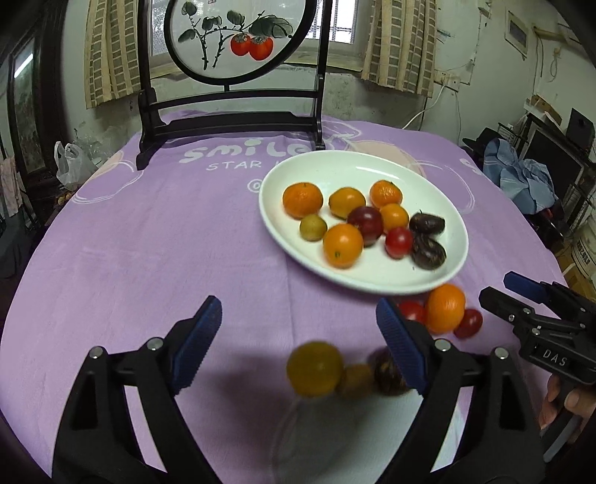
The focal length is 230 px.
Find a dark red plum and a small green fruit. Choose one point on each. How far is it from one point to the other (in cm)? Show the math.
Dark red plum: pixel (365, 222), depth ≈ 21.4 cm
Small green fruit: pixel (313, 227), depth ≈ 22.2 cm
Offset across the image ≈ 5.1 cm
Depth offset = 22.2 - 21.4 = 0.8 cm
Total distance = √(offset across the image² + depth offset²) = √(5.1² + 0.8²) = 5.2 cm
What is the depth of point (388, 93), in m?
0.870
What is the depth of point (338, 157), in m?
0.334
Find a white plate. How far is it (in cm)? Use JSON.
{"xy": [417, 193], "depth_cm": 30.5}
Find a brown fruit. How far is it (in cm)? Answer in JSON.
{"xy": [387, 372], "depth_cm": 12.7}
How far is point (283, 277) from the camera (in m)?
0.205
